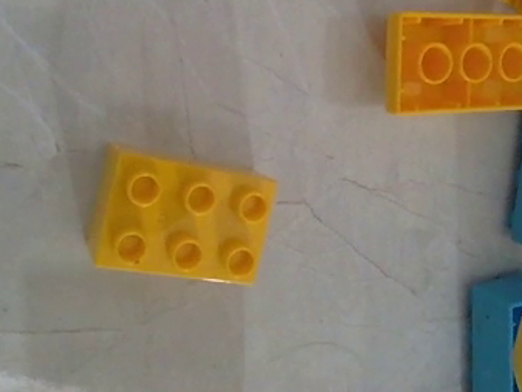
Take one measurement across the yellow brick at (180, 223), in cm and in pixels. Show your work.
Actual size ≈ 3.2 cm
Edges: (170, 275), (193, 163)
Apparent size = √((193 - 170)² + (275 - 163)²) = 114 px
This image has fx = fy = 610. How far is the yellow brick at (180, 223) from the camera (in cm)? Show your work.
Depth = focal length · actual size / apparent size = 610 · 3.2 / 114 = 17.1 cm
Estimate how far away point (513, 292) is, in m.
0.218
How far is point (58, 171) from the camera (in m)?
0.175
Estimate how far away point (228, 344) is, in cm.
19.9
